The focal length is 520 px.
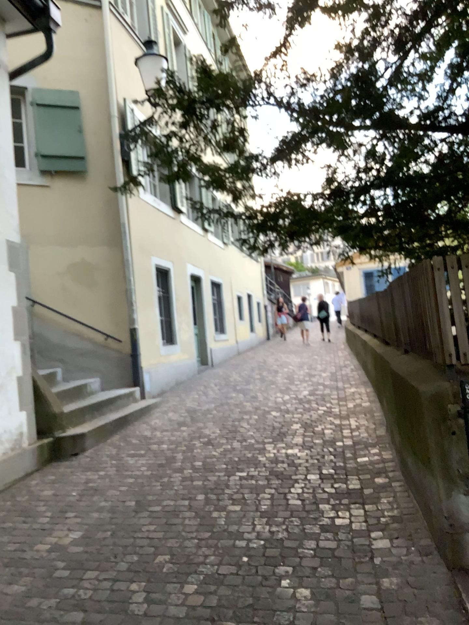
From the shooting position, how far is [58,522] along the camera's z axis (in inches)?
140

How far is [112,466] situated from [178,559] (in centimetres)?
183

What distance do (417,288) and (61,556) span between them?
8.55ft

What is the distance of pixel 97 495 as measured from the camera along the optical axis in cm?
398

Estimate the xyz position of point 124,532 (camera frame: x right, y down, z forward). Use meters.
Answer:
(-0.70, 1.45, 3.35)

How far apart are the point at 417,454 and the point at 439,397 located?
40cm

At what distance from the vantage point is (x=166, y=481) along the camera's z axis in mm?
4199

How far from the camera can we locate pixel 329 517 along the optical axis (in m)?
3.33

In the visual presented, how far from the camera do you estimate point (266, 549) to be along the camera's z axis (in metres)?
3.00

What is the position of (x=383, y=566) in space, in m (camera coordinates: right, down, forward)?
(0.77, 1.34, 2.69)

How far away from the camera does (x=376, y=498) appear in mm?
3529

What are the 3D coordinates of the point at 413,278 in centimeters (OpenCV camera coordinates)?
(102, -16, 298)

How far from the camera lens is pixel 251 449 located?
491 cm

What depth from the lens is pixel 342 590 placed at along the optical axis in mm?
2539

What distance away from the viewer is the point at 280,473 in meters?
4.20
